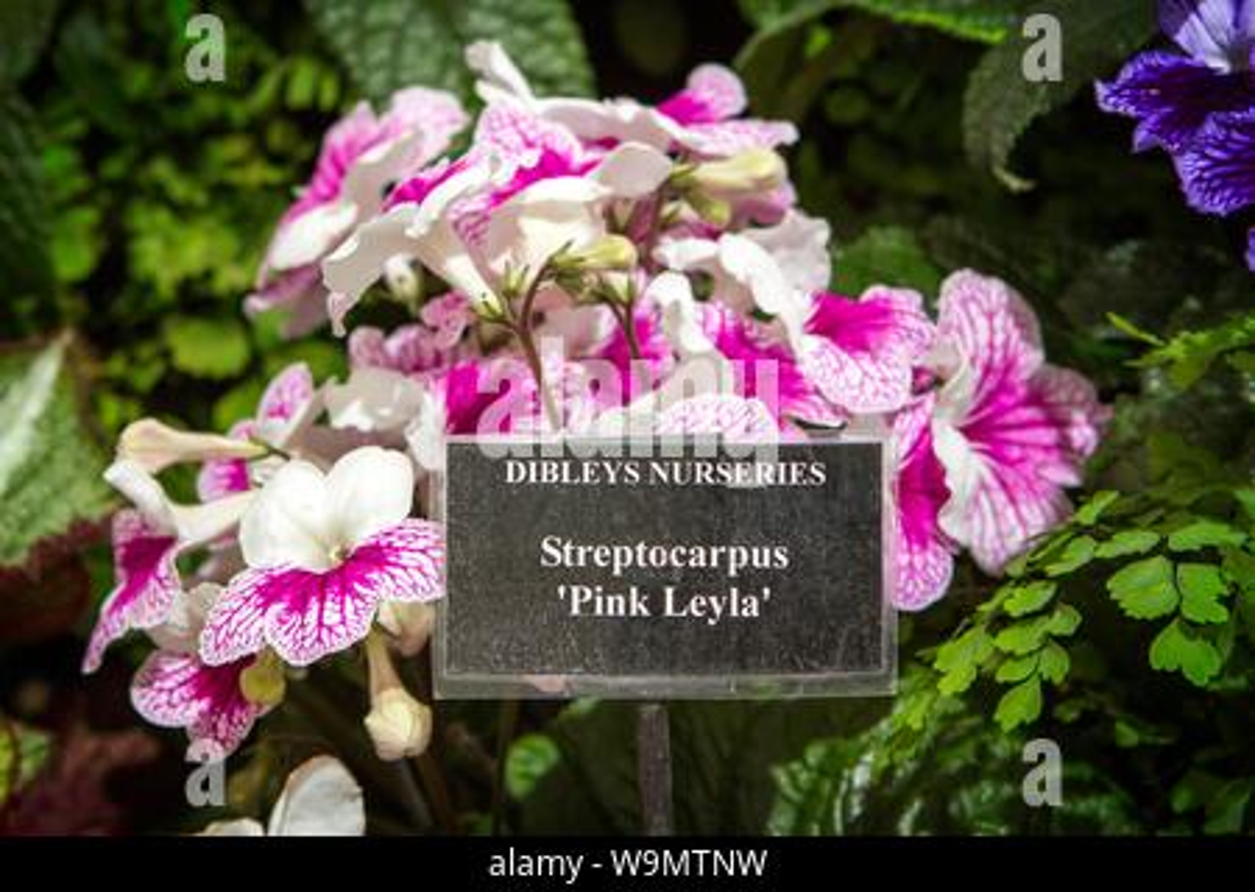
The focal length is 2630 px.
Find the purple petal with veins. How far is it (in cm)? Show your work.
Position in the image: (324, 597)
Edge pixels: (202, 645), (442, 553)
Apparent span = √((442 − 202)² + (645 − 553)²) = 257 px
Physical span ≈ 4.9 cm
Distance = focal length × physical span / apparent span = 2630 × 4.9 / 257 = 50.1 cm
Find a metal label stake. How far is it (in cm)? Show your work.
Position in the image: (653, 767)
Edge pixels: (651, 703), (659, 834)
Apparent span = √((659 − 651)² + (834 − 703)²) = 131 px
Physical span ≈ 2.7 cm
Distance = focal length × physical span / apparent span = 2630 × 2.7 / 131 = 54.2 cm
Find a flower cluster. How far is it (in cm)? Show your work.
Position in the image: (556, 347)
Edge pixels: (121, 489), (1008, 288)
Apparent span = √((1008 − 121)² + (489 − 288)²) = 909 px
Physical span ≈ 18.7 cm
Distance = focal length × physical span / apparent span = 2630 × 18.7 / 909 = 54.1 cm
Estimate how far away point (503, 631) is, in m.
0.513
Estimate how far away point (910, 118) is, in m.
0.748
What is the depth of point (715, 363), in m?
0.525
